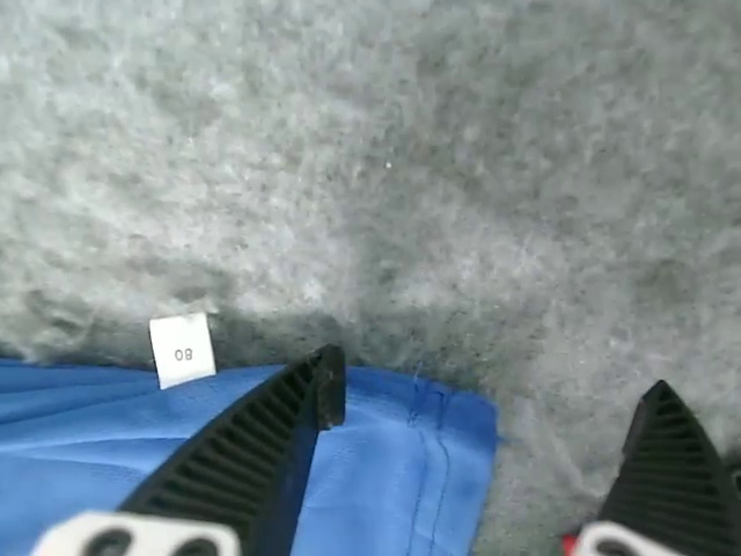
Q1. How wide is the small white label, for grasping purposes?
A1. Around 15 mm, I'd say.

